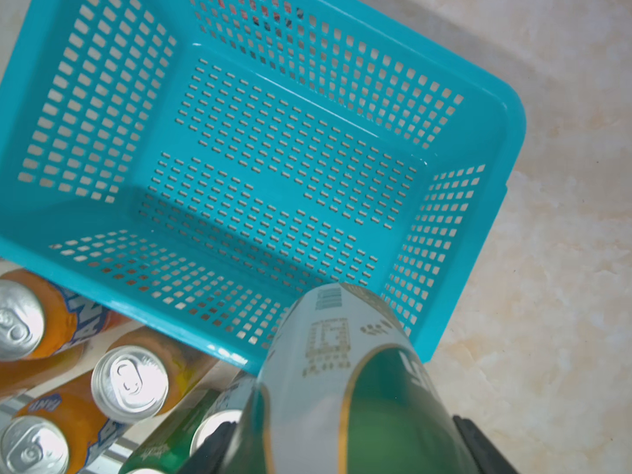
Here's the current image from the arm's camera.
point (587, 162) depth (from camera): 30.2 centimetres
point (197, 154) distance to camera: 33.2 centimetres
point (332, 134) to point (270, 62) straight line: 8.7 centimetres
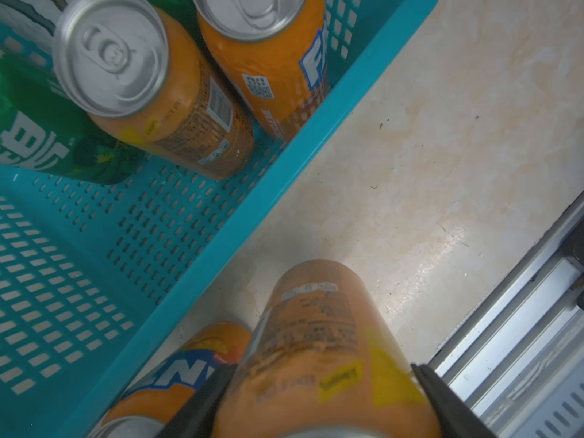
point (90, 317) depth (from camera): 21.5 centimetres
point (493, 249) distance to camera: 20.3 centimetres
point (479, 78) to point (493, 249) straight line: 14.1 centimetres
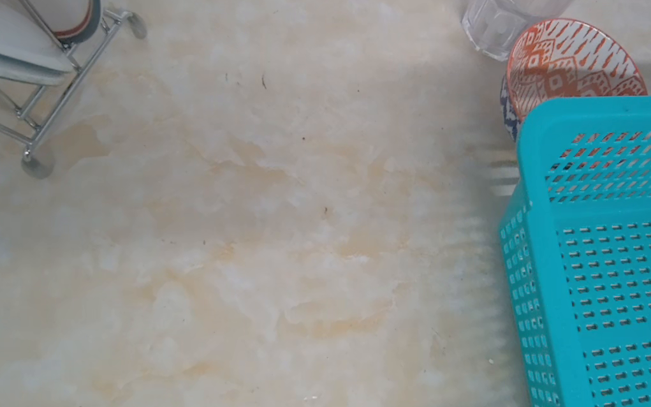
point (592, 134) depth (from camera): 25.4 centimetres
point (530, 148) distance to camera: 22.8 centimetres
point (234, 184) to point (189, 216) straight line: 3.6 centimetres
